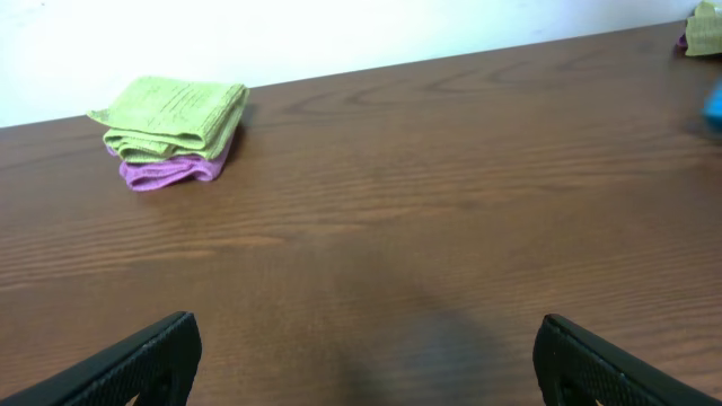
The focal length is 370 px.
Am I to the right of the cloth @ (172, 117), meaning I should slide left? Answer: yes
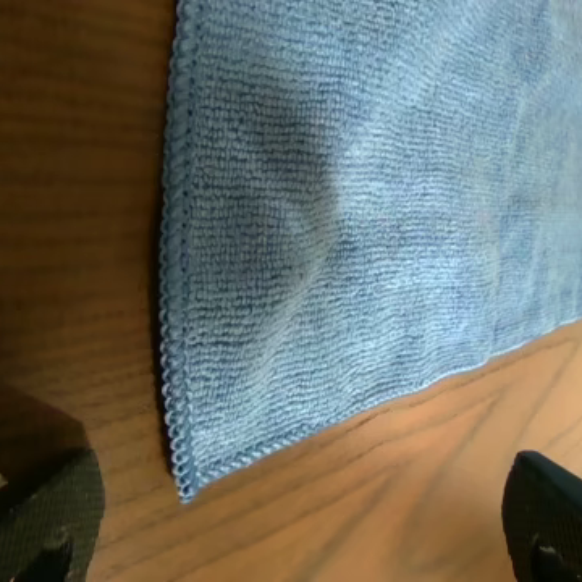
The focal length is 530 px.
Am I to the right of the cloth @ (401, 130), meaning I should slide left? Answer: no
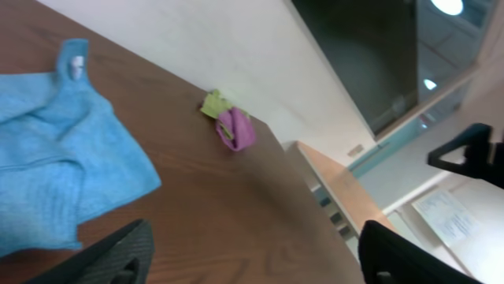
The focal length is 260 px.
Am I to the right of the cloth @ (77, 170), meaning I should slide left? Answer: yes
